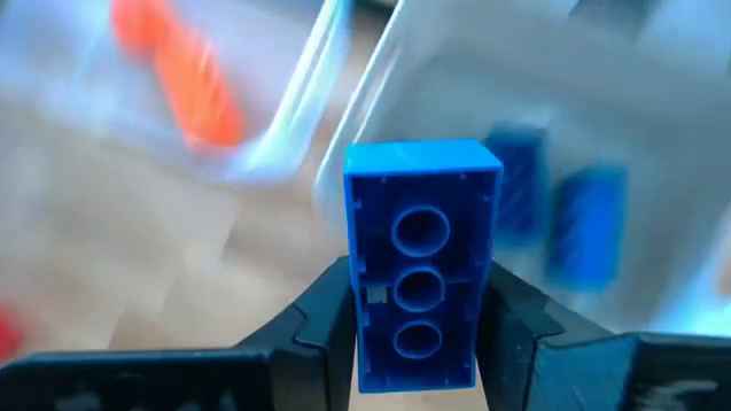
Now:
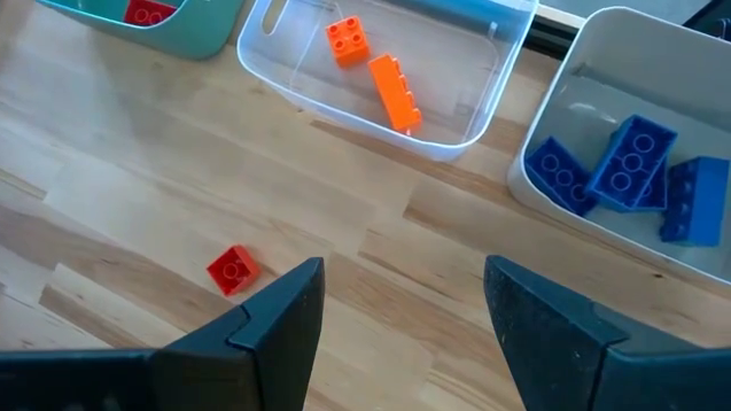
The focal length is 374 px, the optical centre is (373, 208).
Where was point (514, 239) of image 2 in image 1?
hidden
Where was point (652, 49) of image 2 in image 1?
[512, 28]
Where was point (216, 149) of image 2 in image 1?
out of view
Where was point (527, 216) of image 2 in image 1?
hidden
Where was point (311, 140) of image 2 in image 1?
[104, 159]
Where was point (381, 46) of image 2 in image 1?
[197, 33]
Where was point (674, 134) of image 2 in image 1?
[544, 142]
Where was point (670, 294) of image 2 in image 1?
hidden
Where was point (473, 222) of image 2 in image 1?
[312, 262]
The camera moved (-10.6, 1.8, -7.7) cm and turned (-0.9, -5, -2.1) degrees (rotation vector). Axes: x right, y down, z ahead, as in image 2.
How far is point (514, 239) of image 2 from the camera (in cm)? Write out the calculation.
Same point in image 1: hidden, so can't triangulate
Estimated depth: about 31.9 cm
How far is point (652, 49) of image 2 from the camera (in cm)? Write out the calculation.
Same point in image 1: (512, 28)
Lens distortion: small
With the camera's turn undone = (512, 28) rotated by (0.9, 5, 2.1) degrees = (559, 20)
Disparity in x = 559 - 652 = -93 px
Pixels from centre = 559 - 373 = 186 px
Depth = (focal length * move right - pixels from centre * move ahead) / disparity = (374 * (-10.6) - 186 * (-7.7)) / (-93) = (-3964.4 - (-1432.2)) / (-93) = -2532.2 / (-93) = 27.2 cm
